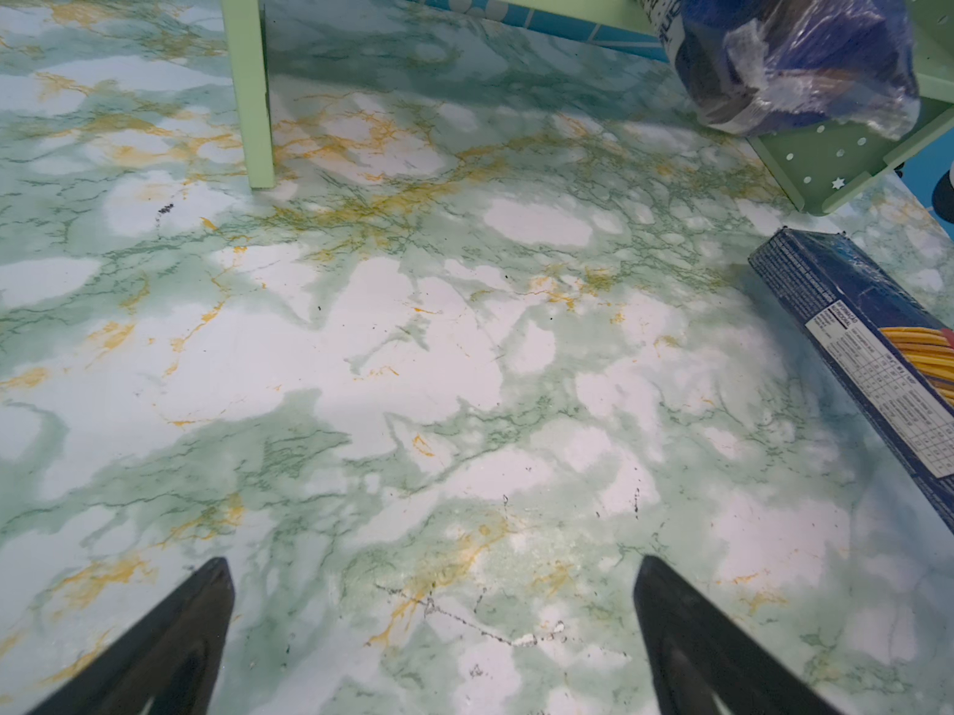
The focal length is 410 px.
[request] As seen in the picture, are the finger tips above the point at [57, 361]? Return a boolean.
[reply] False.
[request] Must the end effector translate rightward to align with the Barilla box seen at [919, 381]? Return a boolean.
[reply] true
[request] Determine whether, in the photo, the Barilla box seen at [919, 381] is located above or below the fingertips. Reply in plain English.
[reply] In the photo, the Barilla box seen at [919, 381] is above the fingertips.
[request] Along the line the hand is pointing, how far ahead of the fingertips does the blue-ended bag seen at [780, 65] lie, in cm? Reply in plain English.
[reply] The forward distance from the fingertips along the gripper's axis to the blue-ended bag seen at [780, 65] is 9.1 cm.
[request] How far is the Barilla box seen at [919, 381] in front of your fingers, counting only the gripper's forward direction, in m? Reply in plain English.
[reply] Looking down the gripper's axis, the fingertips are behind the Barilla box seen at [919, 381] by 0.124 m.
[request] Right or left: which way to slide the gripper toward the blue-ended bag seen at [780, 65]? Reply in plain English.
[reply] For alignment with the blue-ended bag seen at [780, 65], the direction of travel is right.
